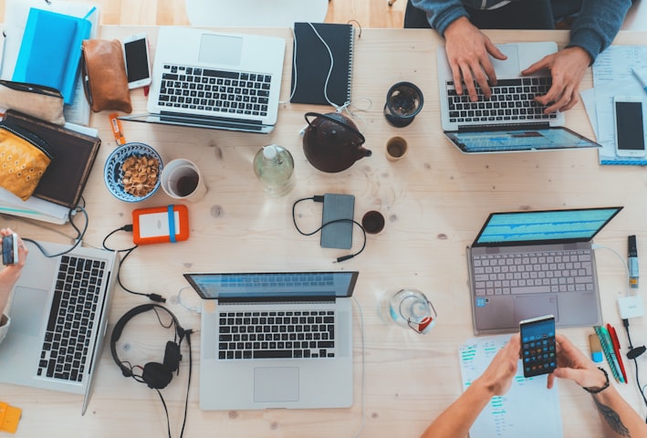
The real-world width of the blue hardcover notebook at (51, 50) is close to 15 cm.
In reality, the black spiral notebook at (320, 63) is 15 cm wide.
The estimated width of the silver laptop at (276, 338) is 35 cm.
